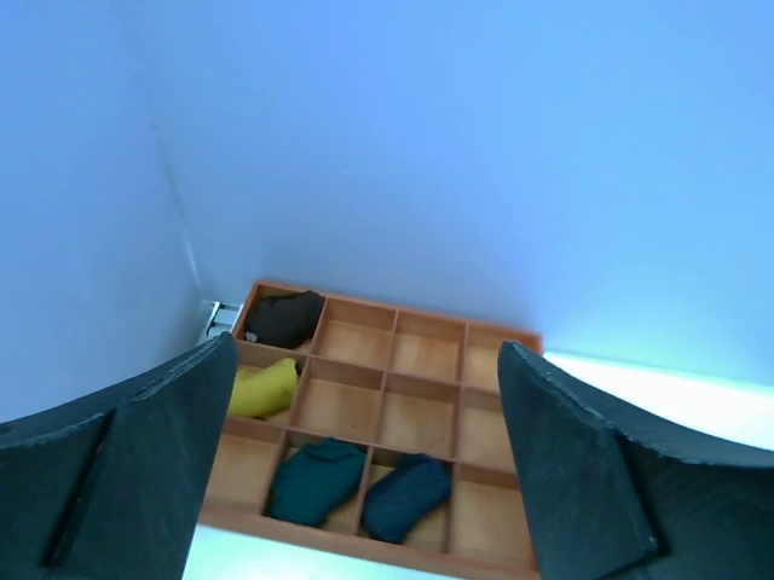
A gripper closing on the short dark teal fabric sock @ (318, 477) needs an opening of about eight centimetres.
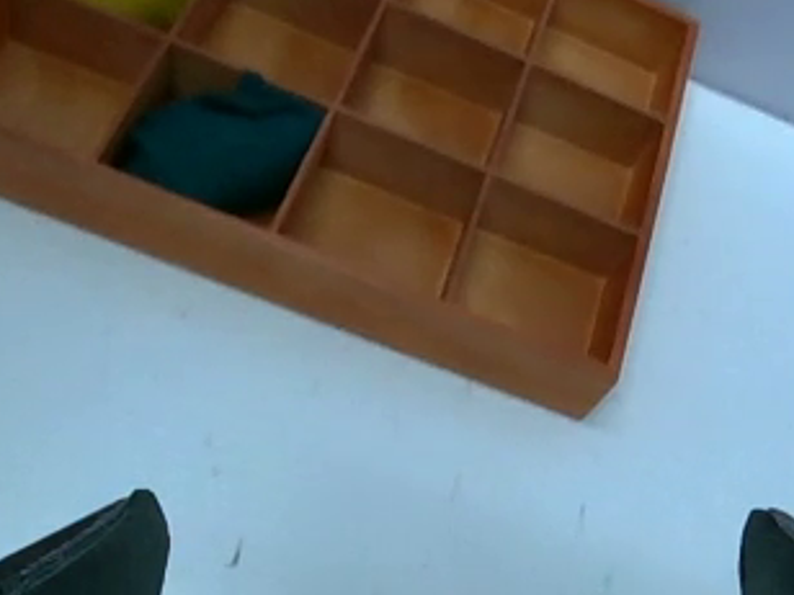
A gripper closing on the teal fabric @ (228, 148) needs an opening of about seven centimetres.
